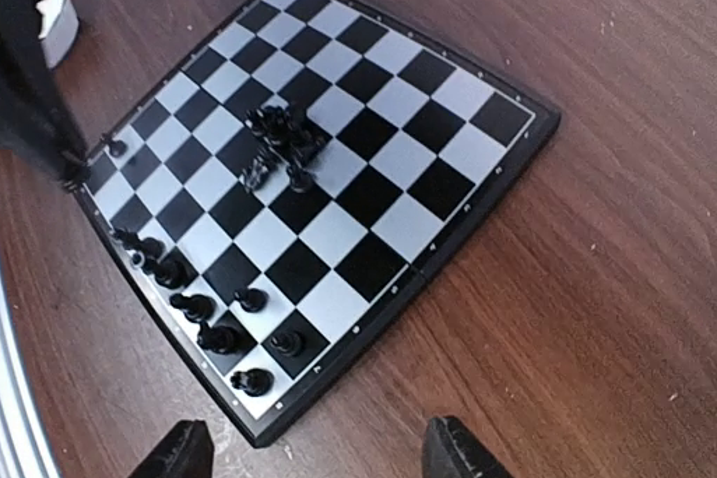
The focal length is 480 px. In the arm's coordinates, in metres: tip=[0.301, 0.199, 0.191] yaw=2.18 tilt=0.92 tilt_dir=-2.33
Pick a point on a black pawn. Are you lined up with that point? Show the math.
Black pawn: at (255, 382)
Spot straight below the gripper: (399, 425)
Error right in the picture ~ -0.080 m
Error up in the picture ~ 0.027 m
Picture right, in the arm's axes = (cos(yaw), sin(yaw)) = (cos(2.18), sin(2.18)) = (-0.572, 0.820)
Picture up, in the arm's axes = (-sin(yaw), cos(yaw)) = (-0.820, -0.572)
Move = error right * picture right + error up * picture up = -0.080 * (-0.572, 0.820) + 0.027 * (-0.820, -0.572) = (0.024, -0.081) m
Goal = tip + move = (0.301, 0.199) + (0.024, -0.081) = (0.325, 0.118) m
Distance to move = sqrt(0.024**2 + (-0.081)**2) = 0.084 m
Lined up (within 0.02 m)? 0.084 >= 0.02, so no
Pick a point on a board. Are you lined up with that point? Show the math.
Board: at (429, 137)
Spot straight below the gripper: (399, 425)
Error right in the picture ~ 0.035 m
Error up in the picture ~ 0.173 m
Picture right, in the arm's axes = (cos(yaw), sin(yaw)) = (cos(2.18), sin(2.18)) = (-0.572, 0.820)
Picture up, in the arm's axes = (-sin(yaw), cos(yaw)) = (-0.820, -0.572)
Move = error right * picture right + error up * picture up = 0.035 * (-0.572, 0.820) + 0.173 * (-0.820, -0.572) = (-0.162, -0.070) m
Goal = tip + move = (0.301, 0.199) + (-0.162, -0.070) = (0.139, 0.129) m
Distance to move = sqrt((-0.162)**2 + (-0.070)**2) = 0.176 m
Lined up (within 0.02 m)? 0.176 >= 0.02, so no
